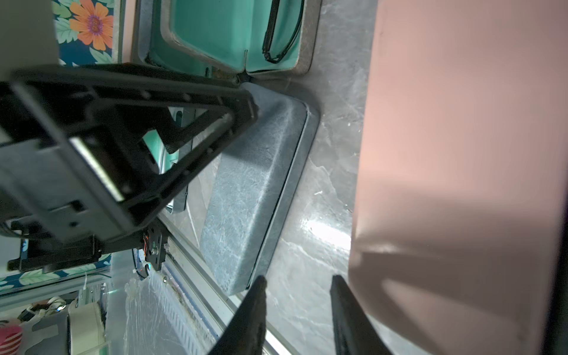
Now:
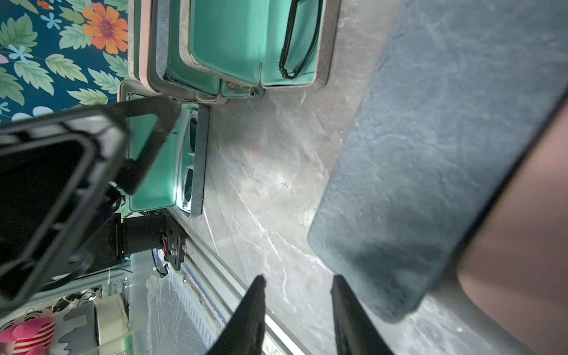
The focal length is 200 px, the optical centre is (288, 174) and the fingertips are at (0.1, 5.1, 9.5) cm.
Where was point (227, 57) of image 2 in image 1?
[211, 42]
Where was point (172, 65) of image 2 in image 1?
[155, 49]
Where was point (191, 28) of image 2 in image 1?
[172, 5]
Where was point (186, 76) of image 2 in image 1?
[170, 62]
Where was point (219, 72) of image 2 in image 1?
[202, 54]
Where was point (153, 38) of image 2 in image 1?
[137, 21]
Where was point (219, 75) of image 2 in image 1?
[202, 59]
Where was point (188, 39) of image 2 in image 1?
[169, 16]
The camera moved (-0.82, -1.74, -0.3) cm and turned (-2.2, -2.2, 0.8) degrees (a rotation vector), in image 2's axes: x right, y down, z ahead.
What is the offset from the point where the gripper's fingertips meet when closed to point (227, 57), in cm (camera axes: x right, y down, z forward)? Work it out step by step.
Match in image 1: (211, 42)
Lens distortion: small
Corrected for the turn = (211, 42) rotated by (2.2, 2.2, -0.8) degrees = (216, 34)
Disparity in y = 34 - 57 = -23 px
Pixels from centre = 34 - 174 = -140 px
Depth = (focal length * move down - pixels from centre * move ahead) / disparity = (200 * (-1.74) - (-140) * (-0.3)) / (-23) = (-348 - 42) / (-23) = -390 / (-23) = 17.0 cm
Right of the camera ≈ -5.3 cm
Down from the camera ≈ -9.3 cm
From the fingertips = (right, down, depth) - fingertips = (-5.3, -9.3, 17.0) - (0.1, 5.1, 9.5) = (-5.4, -14.4, 7.5) cm
Between the fingers? no
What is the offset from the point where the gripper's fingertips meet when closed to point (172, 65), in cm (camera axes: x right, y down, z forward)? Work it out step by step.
Match in image 1: (155, 49)
Lens distortion: small
Corrected for the turn = (155, 49) rotated by (2.2, 2.2, -0.8) degrees = (161, 43)
Disparity in y = 43 - 65 = -22 px
Pixels from centre = 43 - 174 = -131 px
Depth = (focal length * move down - pixels from centre * move ahead) / disparity = (200 * (-1.74) - (-131) * (-0.3)) / (-22) = (-348 - 39.3) / (-22) = -387.3 / (-22) = 17.6 cm
Right of the camera ≈ -10.3 cm
Down from the camera ≈ -9.0 cm
From the fingertips = (right, down, depth) - fingertips = (-10.3, -9.0, 17.6) - (0.1, 5.1, 9.5) = (-10.4, -14.1, 8.1) cm
Between the fingers? no
